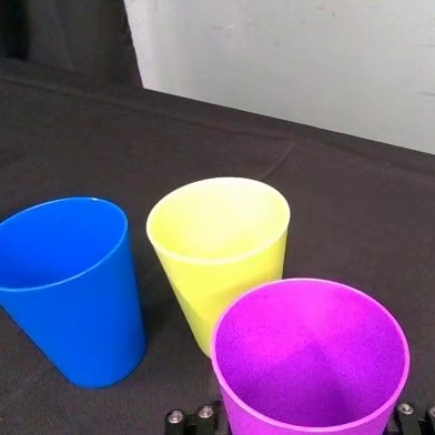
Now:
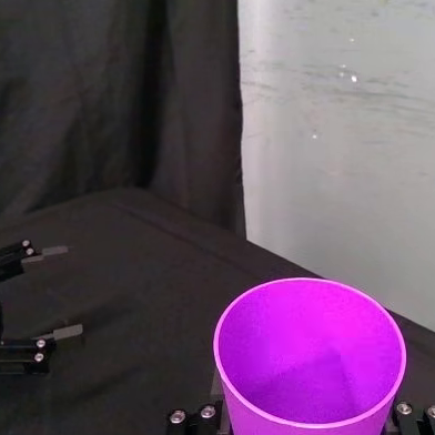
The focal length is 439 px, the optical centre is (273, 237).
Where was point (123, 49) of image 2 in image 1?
out of view
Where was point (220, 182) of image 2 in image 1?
[108, 48]
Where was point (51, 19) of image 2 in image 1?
out of view
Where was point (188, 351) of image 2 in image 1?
[90, 180]
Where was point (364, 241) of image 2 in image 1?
[272, 97]
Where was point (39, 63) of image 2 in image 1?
out of view
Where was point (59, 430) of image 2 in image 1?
out of view
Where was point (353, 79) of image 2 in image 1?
out of view
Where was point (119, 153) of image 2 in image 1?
out of view
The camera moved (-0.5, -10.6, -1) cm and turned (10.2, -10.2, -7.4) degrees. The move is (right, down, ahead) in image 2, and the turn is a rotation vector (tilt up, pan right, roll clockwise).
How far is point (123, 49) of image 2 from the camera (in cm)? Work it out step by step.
Match in image 1: out of view, so can't triangulate
Depth: about 71.1 cm
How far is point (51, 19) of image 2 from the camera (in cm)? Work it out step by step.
Match in image 1: out of view, so can't triangulate
Depth: about 63.9 cm
